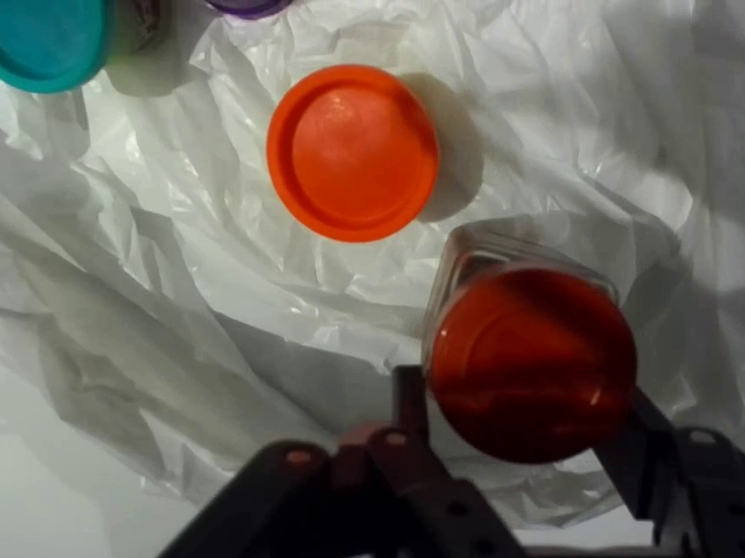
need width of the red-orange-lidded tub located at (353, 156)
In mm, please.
51 millimeters
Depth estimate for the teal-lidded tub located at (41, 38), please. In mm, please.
193 millimeters
